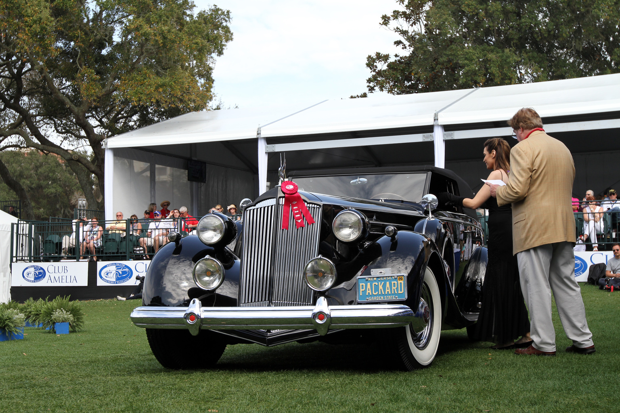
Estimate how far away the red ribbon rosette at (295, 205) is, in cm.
393.6
